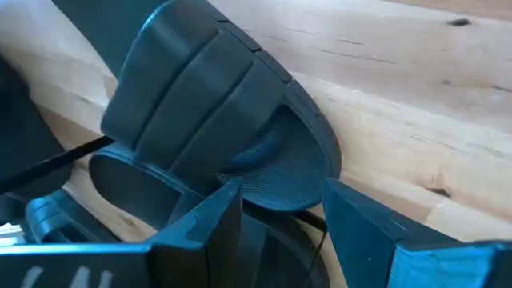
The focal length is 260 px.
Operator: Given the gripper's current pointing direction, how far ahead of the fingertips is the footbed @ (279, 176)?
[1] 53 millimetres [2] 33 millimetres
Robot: 1
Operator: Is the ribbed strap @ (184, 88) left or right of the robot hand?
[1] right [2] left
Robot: 2
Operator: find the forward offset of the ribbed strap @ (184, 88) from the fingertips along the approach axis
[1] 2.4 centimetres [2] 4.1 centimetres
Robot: 2
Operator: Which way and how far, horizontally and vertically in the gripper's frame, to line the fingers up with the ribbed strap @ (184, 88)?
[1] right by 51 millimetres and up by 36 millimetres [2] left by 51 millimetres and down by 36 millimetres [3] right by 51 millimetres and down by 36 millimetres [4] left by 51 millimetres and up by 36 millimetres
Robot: 4
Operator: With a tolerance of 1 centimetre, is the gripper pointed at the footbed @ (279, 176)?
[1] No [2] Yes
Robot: 1
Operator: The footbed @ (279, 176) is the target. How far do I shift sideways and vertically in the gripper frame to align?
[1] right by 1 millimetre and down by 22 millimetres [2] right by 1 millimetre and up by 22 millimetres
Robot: 1
